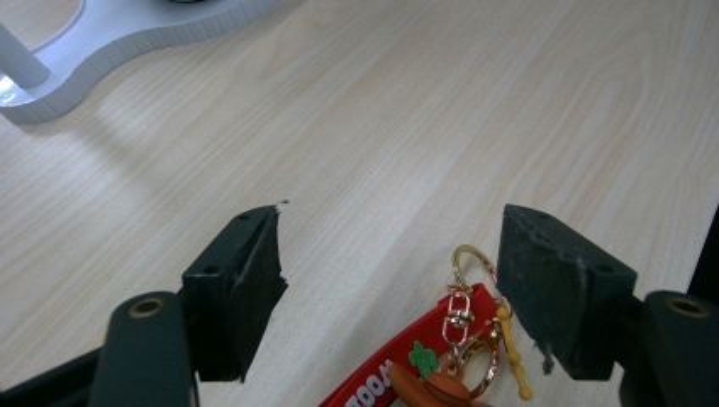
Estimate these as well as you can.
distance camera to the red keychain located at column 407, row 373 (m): 0.12
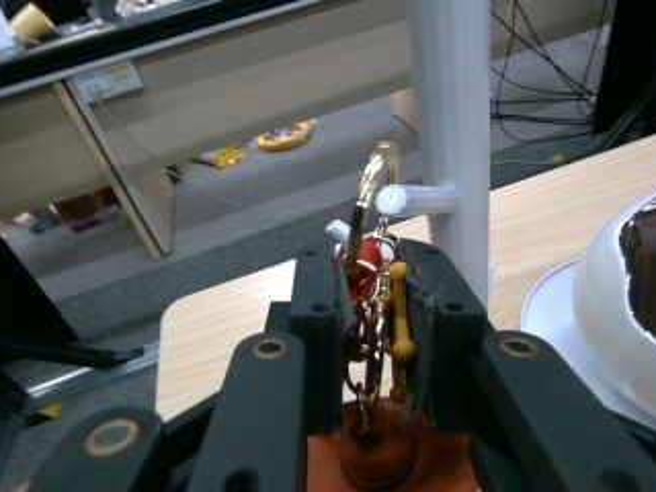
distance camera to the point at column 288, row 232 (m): 1.65
